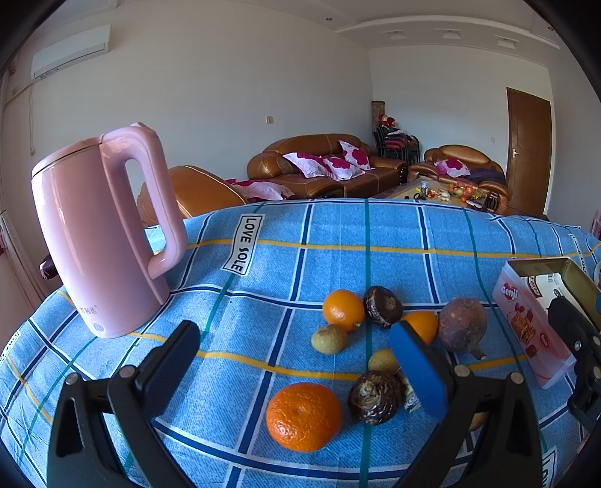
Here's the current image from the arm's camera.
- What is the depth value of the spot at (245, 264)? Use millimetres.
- 280mm
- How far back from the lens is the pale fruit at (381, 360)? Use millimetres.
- 145mm
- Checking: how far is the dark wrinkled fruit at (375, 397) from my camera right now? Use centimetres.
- 11.3cm
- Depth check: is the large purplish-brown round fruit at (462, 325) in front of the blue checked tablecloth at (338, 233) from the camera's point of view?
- yes
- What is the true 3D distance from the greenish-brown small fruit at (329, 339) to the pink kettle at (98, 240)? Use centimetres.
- 23.3cm
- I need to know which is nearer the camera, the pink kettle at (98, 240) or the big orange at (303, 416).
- the big orange
